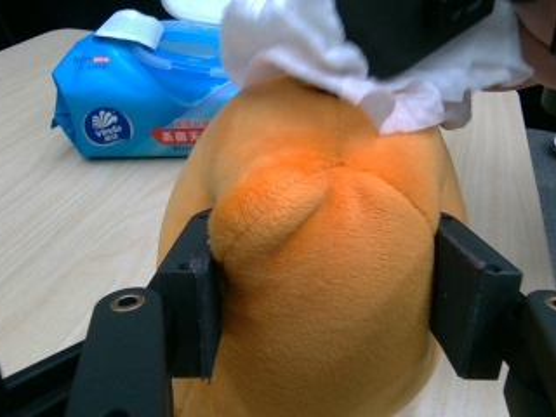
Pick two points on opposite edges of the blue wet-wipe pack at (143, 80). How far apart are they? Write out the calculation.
Actual span ~ 8.3 cm
Endpoints: (142, 41), (146, 154)
Span in the image = sqrt((146 - 142)**2 + (154 - 41)**2) = 113 px
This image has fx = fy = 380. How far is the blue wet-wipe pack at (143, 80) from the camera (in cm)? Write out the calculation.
Distance = focal length * actual span / span in the image = 380 * 8.3 / 113 = 27.9 cm
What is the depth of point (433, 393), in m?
0.163
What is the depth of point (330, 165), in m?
0.080
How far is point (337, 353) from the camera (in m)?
0.075
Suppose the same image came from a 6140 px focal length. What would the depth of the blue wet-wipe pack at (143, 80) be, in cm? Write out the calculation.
Distance = focal length * actual span / span in the image = 6140 * 8.3 / 113 = 451.0 cm
